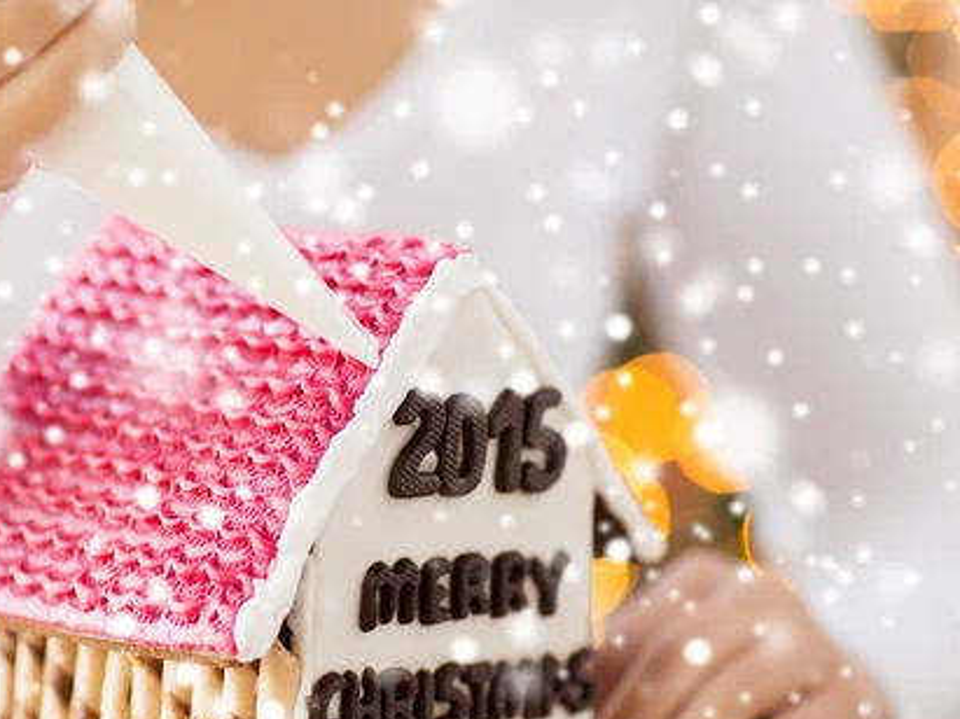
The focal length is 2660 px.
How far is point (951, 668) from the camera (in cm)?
111.9
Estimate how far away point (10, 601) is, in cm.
92.7
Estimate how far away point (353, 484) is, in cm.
87.9
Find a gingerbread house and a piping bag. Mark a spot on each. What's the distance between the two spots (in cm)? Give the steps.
Gingerbread house: at (279, 577), depth ≈ 85.1 cm
Piping bag: at (188, 194), depth ≈ 82.1 cm
Gap across the image ≈ 12.3 cm
Depth gap = 85.1 − 82.1 = 3.0 cm
Straight-line distance = √(gap across the image² + depth gap²) = √(12.3² + 3.0²) = 12.7 cm
